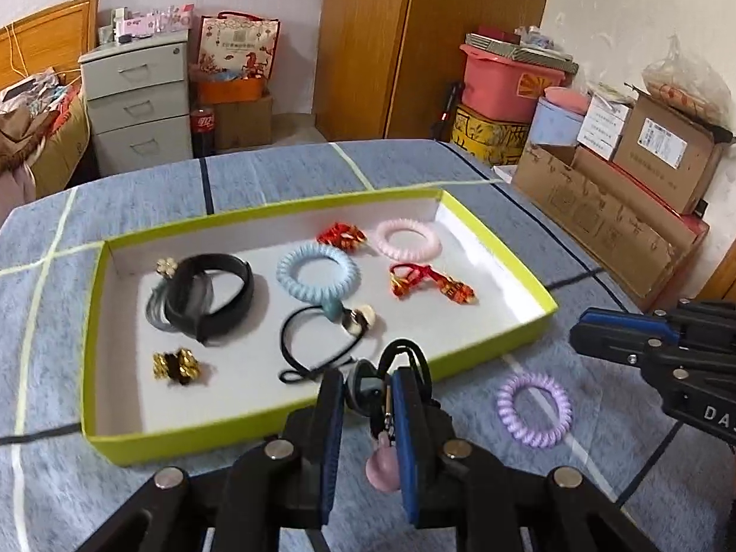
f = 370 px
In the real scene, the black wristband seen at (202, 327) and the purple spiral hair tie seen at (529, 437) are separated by 195 mm, point to point.
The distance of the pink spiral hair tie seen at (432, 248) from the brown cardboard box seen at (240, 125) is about 1447 mm.
